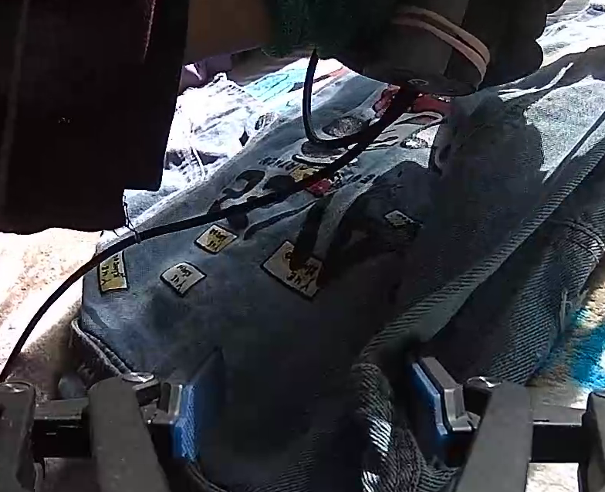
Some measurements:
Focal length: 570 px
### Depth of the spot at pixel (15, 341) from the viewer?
About 12.0 in.

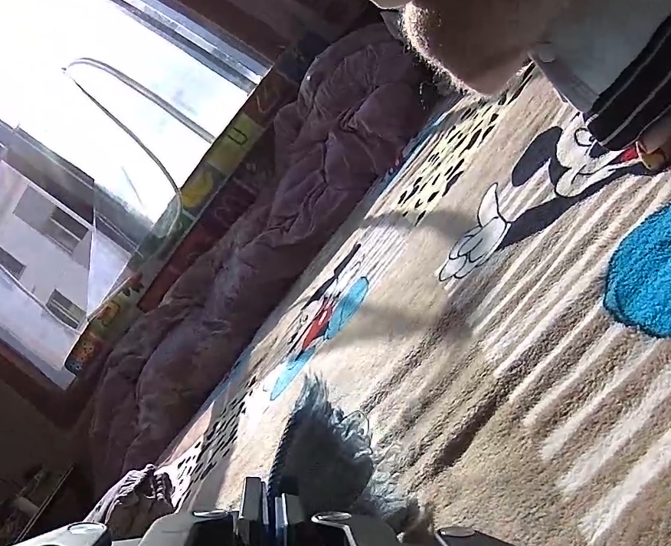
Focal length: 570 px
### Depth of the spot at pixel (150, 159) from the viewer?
About 65.3 in.

